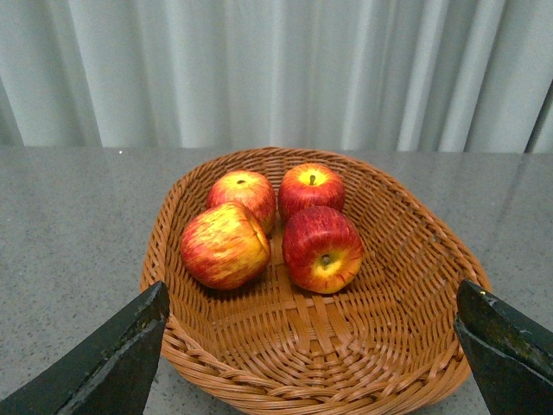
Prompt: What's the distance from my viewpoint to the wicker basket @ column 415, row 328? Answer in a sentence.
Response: The distance between the lens and the wicker basket @ column 415, row 328 is 25.5 cm.

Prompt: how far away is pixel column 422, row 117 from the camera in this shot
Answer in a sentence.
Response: Seen from the camera, pixel column 422, row 117 lies at a depth of 61.8 cm.

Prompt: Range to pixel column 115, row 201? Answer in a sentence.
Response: From where the picture was taken, pixel column 115, row 201 is about 44.8 cm away.

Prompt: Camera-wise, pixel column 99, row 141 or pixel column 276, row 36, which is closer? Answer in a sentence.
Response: Looking at pixel column 99, row 141 and pixel column 276, row 36, the camera sits closer to pixel column 276, row 36.

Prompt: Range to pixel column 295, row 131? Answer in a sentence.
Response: The z-distance from the camera to pixel column 295, row 131 is 64.0 cm.

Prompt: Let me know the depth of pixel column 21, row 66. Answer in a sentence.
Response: Seen from the camera, pixel column 21, row 66 lies at a depth of 55.7 cm.

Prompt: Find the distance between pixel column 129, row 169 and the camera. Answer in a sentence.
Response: Measured from the camera, pixel column 129, row 169 is 54.2 cm away.

